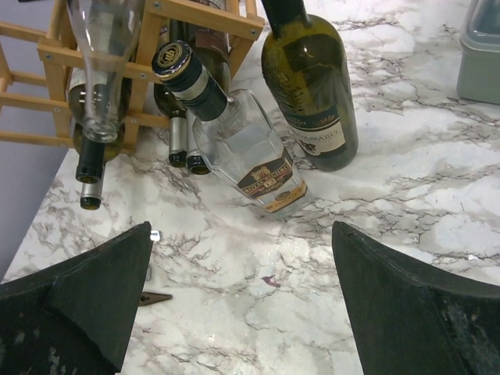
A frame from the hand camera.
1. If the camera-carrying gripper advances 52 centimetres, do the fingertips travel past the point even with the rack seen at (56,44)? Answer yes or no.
Yes.
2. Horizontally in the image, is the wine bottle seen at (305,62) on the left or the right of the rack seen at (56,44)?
right
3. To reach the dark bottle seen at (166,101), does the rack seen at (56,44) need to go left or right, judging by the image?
right
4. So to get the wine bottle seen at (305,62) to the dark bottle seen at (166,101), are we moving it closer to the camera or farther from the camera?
farther
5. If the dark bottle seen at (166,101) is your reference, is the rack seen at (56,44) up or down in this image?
up
